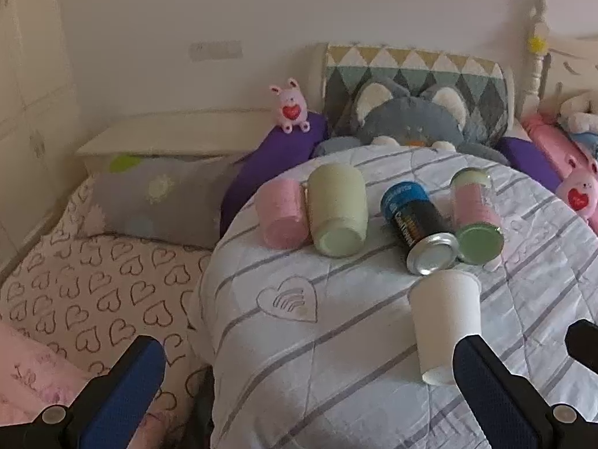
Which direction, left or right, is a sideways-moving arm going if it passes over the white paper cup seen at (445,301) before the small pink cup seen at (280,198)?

Left

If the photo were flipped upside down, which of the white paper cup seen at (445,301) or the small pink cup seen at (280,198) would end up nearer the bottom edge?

The small pink cup

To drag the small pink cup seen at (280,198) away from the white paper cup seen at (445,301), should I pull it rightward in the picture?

No

